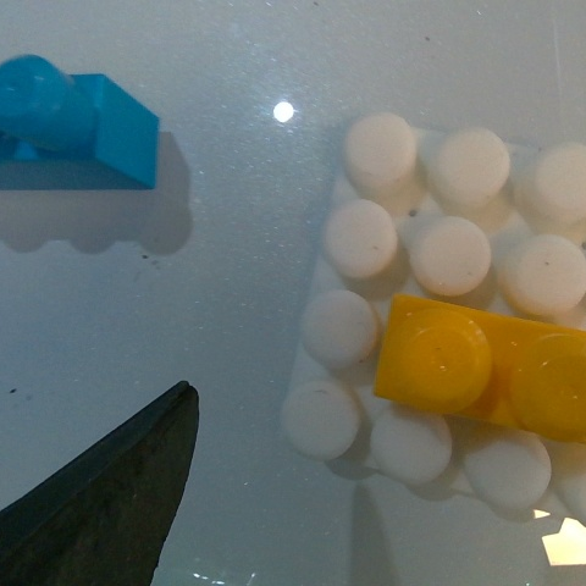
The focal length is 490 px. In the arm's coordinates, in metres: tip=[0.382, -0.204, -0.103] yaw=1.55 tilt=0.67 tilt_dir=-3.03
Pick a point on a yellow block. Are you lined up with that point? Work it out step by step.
Yellow block: pixel (507, 371)
Going straight down, the gripper lands at: (392, 395)
Error right in the image ≈ 0.031 m
Error up in the image ≈ 0.007 m
Image right, in the arm's axes = (cos(yaw), sin(yaw)) = (cos(1.55), sin(1.55)) = (0.021, 1.000)
Image up, in the arm's axes = (-sin(yaw), cos(yaw)) = (-1.000, 0.021)
Move = error right × image right + error up × image up = 0.031 × (0.021, 1.000) + 0.007 × (-1.000, 0.021) = (-0.006, 0.031) m
New position = tip + move = (0.382, -0.204) + (-0.006, 0.031) = (0.376, -0.173) m
Length of the move = √((-0.006)² + 0.031²) = 0.032 m
Lined up (within 0.02 m)? 0.032 ≥ 0.02, so no
